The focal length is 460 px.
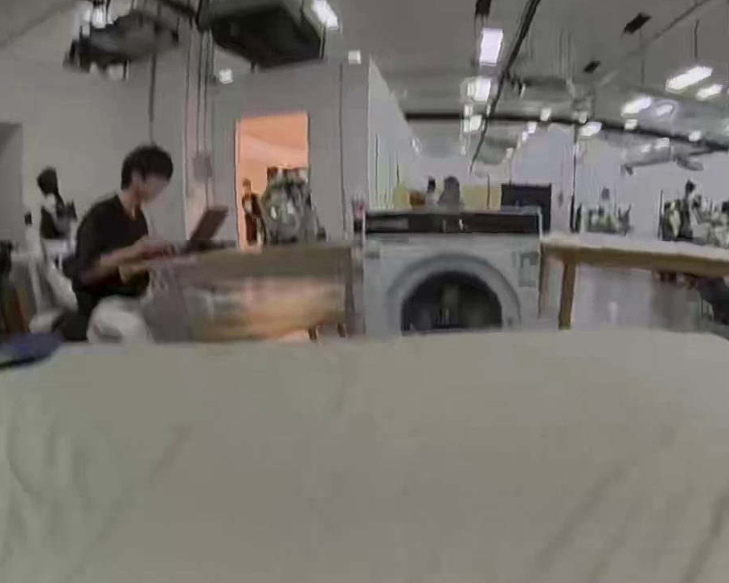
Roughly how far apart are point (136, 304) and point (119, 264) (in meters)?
0.270

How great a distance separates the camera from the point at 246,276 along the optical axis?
1.782 m

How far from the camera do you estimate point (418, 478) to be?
17.37 inches

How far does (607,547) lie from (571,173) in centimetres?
854.1

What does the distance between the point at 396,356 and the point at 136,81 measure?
689.1 cm

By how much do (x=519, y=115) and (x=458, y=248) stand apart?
25.264 ft

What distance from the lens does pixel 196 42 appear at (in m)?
5.886

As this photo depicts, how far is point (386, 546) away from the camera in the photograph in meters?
0.346

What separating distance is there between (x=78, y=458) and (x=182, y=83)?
6553 mm

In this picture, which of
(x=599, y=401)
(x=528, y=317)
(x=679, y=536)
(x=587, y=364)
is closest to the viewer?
(x=679, y=536)

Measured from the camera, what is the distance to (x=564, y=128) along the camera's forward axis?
7663 millimetres

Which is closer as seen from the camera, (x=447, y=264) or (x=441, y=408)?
(x=441, y=408)

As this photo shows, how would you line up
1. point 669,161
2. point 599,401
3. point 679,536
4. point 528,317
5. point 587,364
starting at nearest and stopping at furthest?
point 679,536
point 599,401
point 587,364
point 528,317
point 669,161

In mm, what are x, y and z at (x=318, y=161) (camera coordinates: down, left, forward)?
(-1865, 695, 6483)

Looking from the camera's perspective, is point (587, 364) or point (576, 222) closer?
point (587, 364)

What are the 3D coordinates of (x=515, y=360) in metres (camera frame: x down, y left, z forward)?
(0.118, -0.266, 0.769)

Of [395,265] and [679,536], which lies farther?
[395,265]

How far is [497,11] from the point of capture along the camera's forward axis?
7.349 metres

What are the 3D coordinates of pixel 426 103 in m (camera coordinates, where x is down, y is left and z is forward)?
(-3.668, -1.023, 8.458)

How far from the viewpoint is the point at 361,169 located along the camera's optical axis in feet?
21.115

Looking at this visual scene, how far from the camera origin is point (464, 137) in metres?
8.350

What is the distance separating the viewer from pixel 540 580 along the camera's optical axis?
10.95 inches

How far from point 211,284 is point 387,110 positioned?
6624mm
